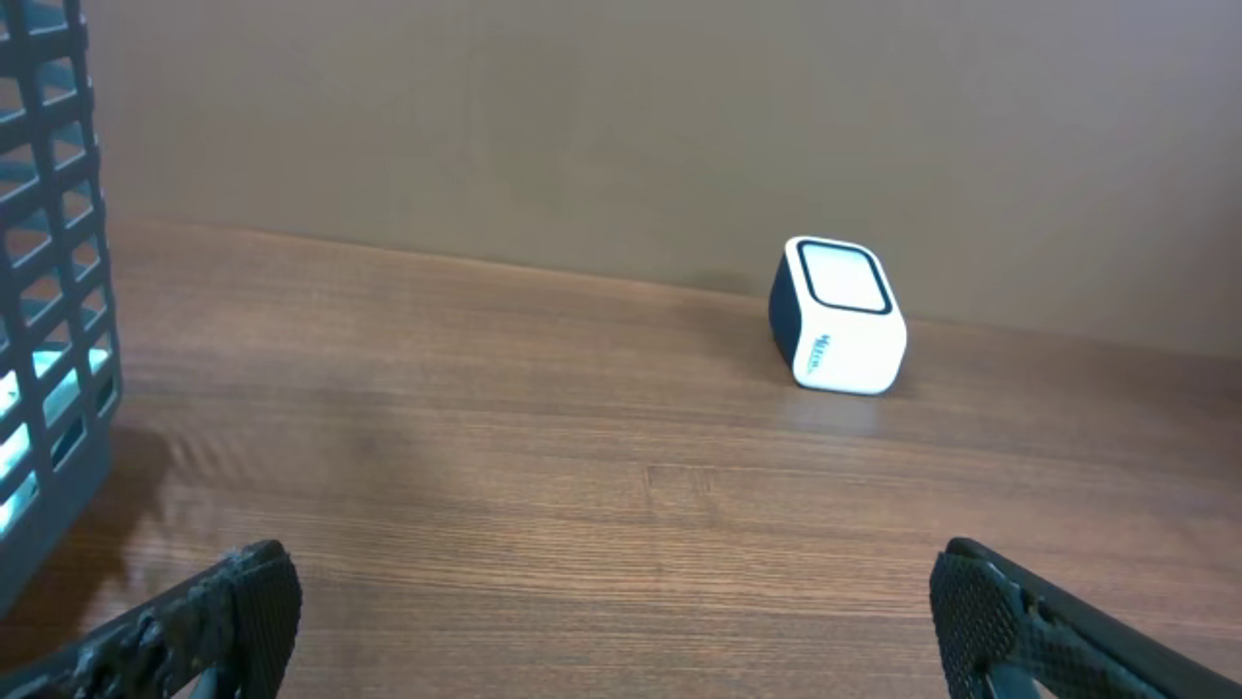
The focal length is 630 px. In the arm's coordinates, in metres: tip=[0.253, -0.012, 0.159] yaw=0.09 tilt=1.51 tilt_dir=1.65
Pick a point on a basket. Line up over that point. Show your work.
Basket: at (74, 298)
Where the gripper would land: below the image
Offset right in the image ≈ -0.211 m
Offset up in the image ≈ 0.162 m
Image right, in the arm's axes = (cos(yaw), sin(yaw)) = (cos(0.09), sin(0.09)) = (0.996, 0.090)
Image up, in the arm's axes = (-sin(yaw), cos(yaw)) = (-0.090, 0.996)
Move = offset right · image right + offset up · image up = -0.211 · (0.996, 0.090) + 0.162 · (-0.090, 0.996) = (-0.225, 0.142) m
New position = tip + move = (0.253, -0.012) + (-0.225, 0.142) = (0.028, 0.130) m
Distance to move = √((-0.225)² + 0.142²) = 0.266 m
Lined up before the move (within 0.02 m)? 0.266 ≥ 0.02, so no
